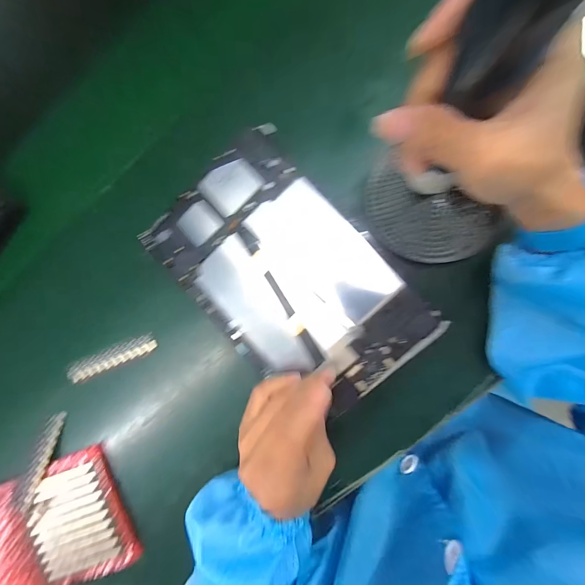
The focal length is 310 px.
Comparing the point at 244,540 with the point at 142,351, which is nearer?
the point at 244,540

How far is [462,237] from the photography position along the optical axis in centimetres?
26.7

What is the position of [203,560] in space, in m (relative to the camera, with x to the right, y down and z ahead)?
(-0.065, 0.196, 0.224)

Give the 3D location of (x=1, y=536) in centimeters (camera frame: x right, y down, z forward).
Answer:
(-30.6, 25.6, 32.3)

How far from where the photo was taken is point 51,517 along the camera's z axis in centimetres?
31.3

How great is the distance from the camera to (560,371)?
0.803 ft

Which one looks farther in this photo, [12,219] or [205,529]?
[12,219]

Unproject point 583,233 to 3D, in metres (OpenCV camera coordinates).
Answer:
(0.174, -0.035, 0.183)

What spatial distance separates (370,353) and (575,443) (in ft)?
0.560

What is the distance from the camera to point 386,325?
26.0 cm

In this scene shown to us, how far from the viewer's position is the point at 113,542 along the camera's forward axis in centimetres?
31.5

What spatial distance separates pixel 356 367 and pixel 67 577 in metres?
0.371

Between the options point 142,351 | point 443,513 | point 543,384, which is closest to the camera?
point 443,513

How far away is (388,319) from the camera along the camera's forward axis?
25.8 cm

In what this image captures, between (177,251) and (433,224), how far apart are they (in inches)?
9.11

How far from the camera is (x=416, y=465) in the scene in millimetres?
299

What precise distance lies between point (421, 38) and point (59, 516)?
0.483 meters

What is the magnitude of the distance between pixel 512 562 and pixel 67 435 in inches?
28.14

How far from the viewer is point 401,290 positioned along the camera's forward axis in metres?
0.258

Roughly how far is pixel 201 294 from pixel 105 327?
0.372m

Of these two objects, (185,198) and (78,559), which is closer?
(185,198)

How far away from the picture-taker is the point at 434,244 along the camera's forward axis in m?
0.273

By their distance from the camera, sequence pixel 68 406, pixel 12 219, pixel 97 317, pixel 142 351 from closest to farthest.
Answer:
pixel 142 351 → pixel 12 219 → pixel 97 317 → pixel 68 406
